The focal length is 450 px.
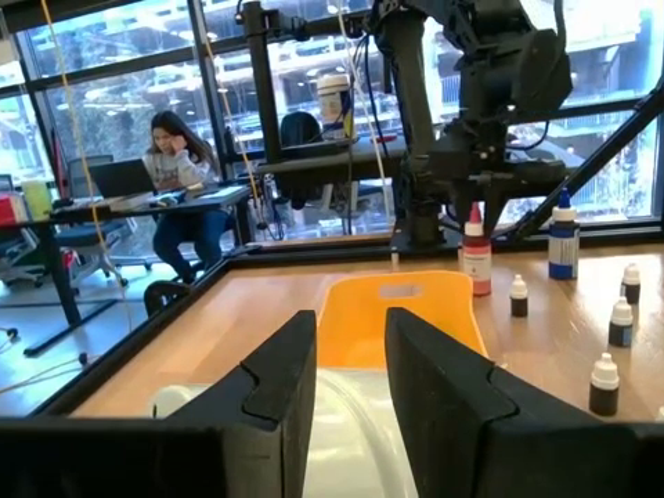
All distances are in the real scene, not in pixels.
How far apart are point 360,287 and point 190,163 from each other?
244.3 cm

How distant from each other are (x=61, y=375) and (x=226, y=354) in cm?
217.5

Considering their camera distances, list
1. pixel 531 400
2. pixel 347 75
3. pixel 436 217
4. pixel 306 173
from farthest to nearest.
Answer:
pixel 347 75 > pixel 306 173 > pixel 436 217 > pixel 531 400

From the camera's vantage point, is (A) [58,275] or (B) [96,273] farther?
(B) [96,273]

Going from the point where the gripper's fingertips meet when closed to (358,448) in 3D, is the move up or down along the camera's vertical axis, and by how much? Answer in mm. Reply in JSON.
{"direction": "down", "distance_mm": 53}

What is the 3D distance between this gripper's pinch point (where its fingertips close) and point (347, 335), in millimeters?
398

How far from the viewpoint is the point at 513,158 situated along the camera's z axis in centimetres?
57.1

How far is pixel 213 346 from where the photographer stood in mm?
583

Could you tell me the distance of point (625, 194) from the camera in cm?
257.0

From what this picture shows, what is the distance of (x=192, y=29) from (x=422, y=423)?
12.409 ft

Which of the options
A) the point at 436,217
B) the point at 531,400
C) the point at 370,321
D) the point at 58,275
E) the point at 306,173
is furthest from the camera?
the point at 58,275

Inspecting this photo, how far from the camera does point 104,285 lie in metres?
3.476

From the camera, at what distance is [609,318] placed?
553mm

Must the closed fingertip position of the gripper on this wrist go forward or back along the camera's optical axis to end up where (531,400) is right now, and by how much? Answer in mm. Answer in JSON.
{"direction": "back", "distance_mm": 47}

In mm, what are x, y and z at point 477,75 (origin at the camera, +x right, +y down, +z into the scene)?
(173, -207, 543)

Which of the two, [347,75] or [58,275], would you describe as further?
[58,275]

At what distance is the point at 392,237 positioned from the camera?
0.898 meters

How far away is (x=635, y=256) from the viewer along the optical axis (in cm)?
73.4

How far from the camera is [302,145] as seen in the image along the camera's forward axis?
1.341m

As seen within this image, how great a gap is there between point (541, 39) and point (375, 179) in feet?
2.418

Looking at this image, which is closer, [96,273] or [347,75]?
[347,75]

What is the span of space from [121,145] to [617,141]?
356.5cm

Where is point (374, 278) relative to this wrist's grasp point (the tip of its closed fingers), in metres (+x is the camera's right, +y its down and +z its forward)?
(0.043, 0.014, 0.403)

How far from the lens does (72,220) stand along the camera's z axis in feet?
7.564

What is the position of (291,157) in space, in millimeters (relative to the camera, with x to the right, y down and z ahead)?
(-125, -275, 1337)

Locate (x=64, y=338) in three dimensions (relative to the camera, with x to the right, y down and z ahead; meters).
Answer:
(-1.661, 0.553, 2.655)

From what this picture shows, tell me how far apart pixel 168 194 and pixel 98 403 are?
2.198 metres
